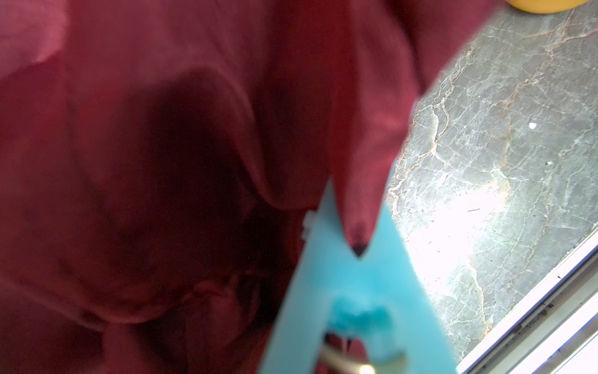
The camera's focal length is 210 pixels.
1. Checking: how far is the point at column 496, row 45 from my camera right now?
That's 17.9 cm.
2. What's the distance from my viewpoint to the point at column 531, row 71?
About 17.3 cm from the camera.
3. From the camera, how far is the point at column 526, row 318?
It's roughly 17.4 cm from the lens.
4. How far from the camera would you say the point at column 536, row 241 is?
Depth: 16.7 cm.
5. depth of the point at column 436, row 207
The point at column 436, row 207 sits about 18.2 cm away.
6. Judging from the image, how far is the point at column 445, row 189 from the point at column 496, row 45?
The distance is about 12.3 cm.
